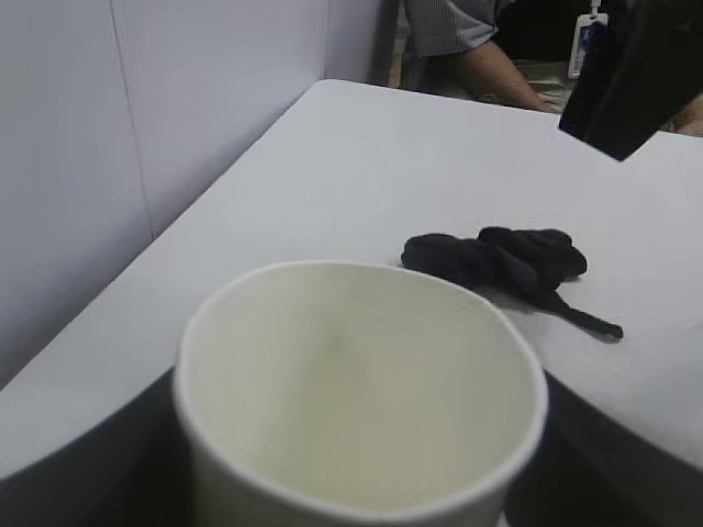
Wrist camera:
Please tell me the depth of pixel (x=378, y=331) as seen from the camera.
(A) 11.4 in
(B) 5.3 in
B
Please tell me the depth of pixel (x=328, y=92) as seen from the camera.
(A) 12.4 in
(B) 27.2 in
B
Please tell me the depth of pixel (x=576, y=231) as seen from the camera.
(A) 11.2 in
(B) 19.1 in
B
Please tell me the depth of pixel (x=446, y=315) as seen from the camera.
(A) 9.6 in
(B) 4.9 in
B
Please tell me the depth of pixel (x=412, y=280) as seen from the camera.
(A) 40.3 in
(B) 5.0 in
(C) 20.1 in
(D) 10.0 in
B
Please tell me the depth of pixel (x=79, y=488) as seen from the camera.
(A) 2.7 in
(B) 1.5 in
A
